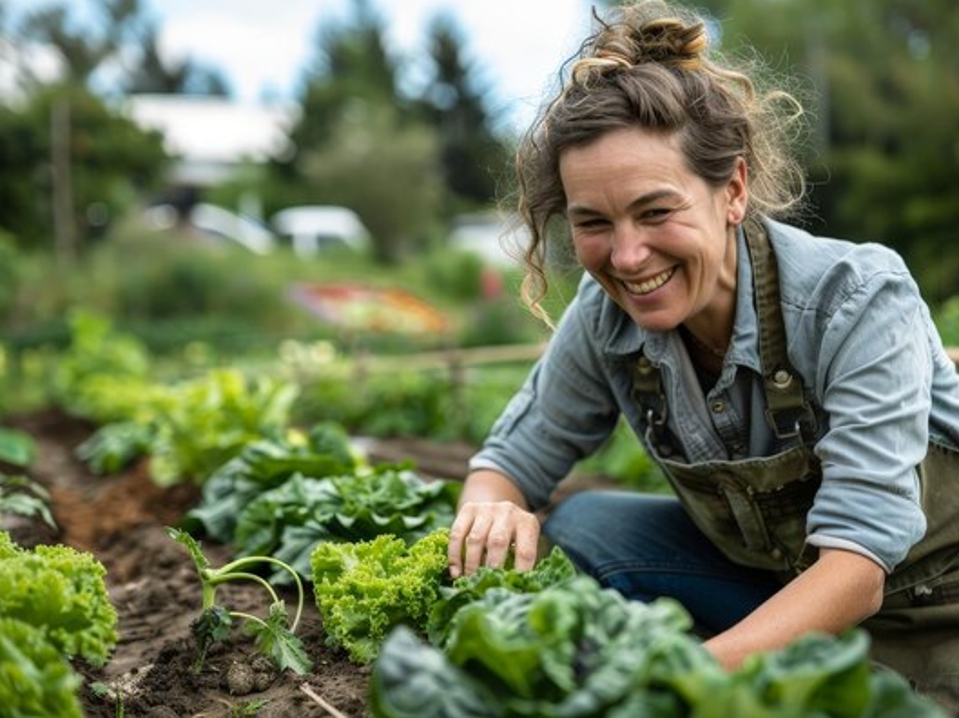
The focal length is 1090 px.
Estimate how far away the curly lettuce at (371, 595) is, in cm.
233.8
